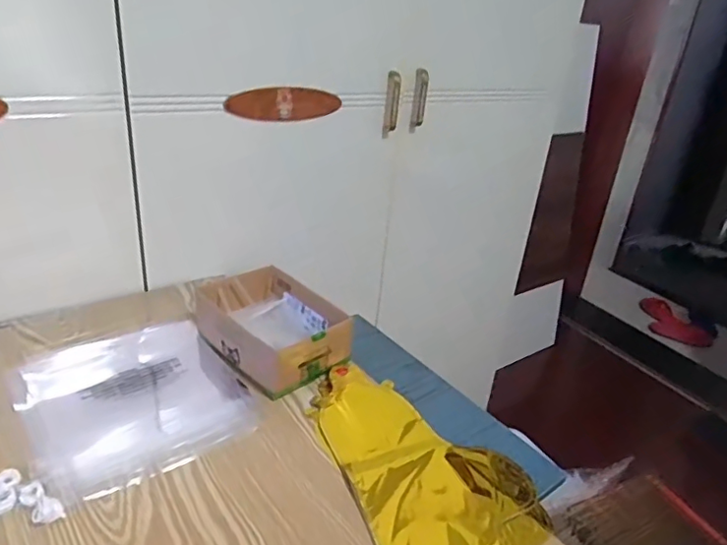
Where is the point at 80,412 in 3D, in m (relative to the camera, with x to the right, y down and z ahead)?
(-0.309, 0.153, 0.629)

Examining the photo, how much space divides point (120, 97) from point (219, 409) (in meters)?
0.436

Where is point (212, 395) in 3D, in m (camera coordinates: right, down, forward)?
(-0.178, 0.147, 0.674)

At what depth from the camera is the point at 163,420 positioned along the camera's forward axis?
632 mm

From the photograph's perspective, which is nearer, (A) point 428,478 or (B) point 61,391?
(A) point 428,478

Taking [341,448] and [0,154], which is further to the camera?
[0,154]

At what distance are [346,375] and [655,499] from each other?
1.978ft

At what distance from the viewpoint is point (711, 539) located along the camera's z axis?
87.1 centimetres

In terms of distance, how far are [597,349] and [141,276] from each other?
6.849 ft

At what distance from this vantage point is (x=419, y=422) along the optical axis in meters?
0.660

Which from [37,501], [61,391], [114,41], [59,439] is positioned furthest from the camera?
[114,41]

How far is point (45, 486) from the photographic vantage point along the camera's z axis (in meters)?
0.538

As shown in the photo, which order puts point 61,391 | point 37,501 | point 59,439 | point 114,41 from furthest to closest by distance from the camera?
point 114,41 → point 61,391 → point 59,439 → point 37,501

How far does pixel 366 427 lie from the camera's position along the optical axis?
25.39 inches

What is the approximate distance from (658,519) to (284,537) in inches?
27.12

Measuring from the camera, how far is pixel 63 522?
1.663 feet

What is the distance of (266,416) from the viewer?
25.66 inches

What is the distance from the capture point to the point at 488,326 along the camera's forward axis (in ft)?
6.668

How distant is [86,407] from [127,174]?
331mm

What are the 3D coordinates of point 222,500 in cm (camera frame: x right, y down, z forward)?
(-13.5, 21.9, 54.6)

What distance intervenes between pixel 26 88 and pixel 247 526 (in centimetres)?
63.3

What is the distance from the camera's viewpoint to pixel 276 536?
1.689 ft

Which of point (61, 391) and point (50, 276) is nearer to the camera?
point (61, 391)
